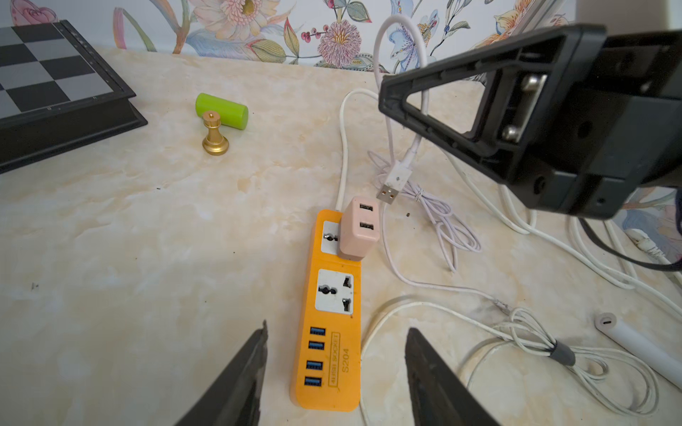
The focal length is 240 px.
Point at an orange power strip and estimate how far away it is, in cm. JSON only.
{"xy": [351, 368], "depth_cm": 18.1}
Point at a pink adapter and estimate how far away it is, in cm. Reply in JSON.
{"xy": [360, 230], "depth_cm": 19.7}
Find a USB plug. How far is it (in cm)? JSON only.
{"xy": [390, 187], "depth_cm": 15.3}
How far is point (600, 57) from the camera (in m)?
0.088
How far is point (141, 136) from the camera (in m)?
0.281
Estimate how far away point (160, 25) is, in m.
0.367
